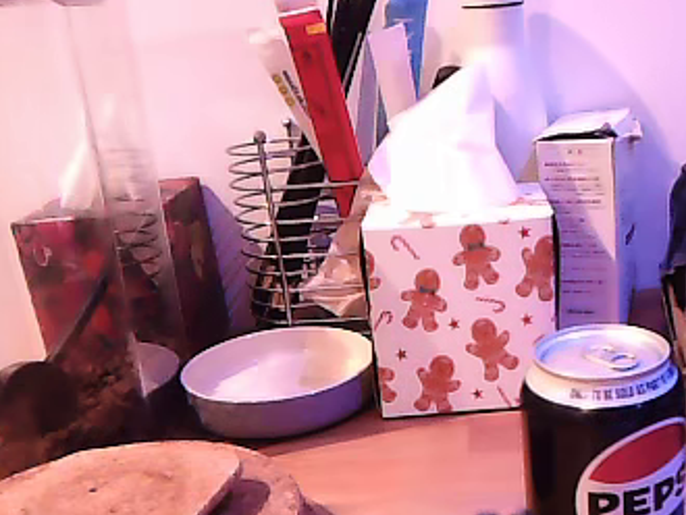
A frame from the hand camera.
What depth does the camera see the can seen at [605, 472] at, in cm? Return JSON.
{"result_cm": 32.3}
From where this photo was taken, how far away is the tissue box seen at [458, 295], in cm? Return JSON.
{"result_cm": 53.9}
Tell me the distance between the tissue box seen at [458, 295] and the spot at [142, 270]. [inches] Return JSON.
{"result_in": 7.2}
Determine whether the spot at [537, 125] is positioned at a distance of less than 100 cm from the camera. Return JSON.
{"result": true}
